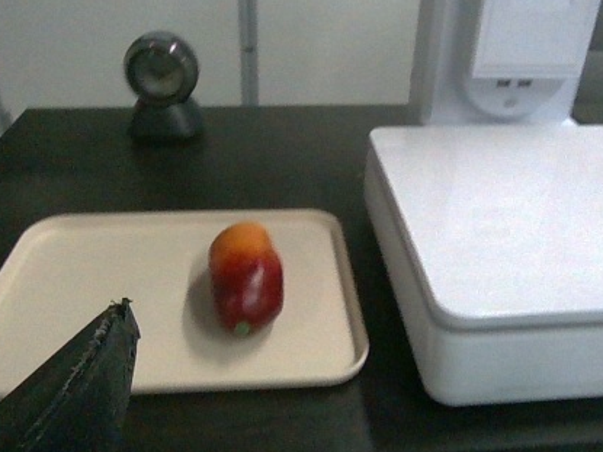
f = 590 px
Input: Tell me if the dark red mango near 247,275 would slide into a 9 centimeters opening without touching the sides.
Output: Yes.
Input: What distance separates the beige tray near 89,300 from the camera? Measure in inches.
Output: Roughly 19.3 inches from the viewpoint.
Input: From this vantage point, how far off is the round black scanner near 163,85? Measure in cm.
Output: It's 73.5 centimeters away.
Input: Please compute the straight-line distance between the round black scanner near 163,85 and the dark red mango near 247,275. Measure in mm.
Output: About 384 millimeters apart.
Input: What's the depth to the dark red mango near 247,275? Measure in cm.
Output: About 43.9 centimeters from the camera.
